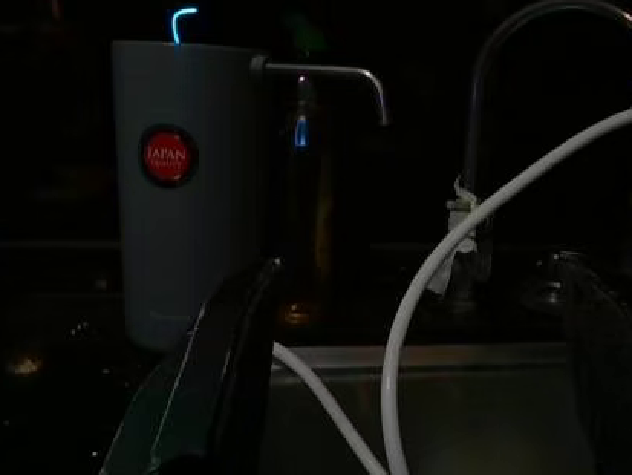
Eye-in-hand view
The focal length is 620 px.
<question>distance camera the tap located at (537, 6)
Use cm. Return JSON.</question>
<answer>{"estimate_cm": 50}</answer>
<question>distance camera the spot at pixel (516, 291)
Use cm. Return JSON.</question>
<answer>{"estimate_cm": 60}</answer>
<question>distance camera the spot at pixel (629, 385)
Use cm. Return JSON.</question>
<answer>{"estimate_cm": 8}</answer>
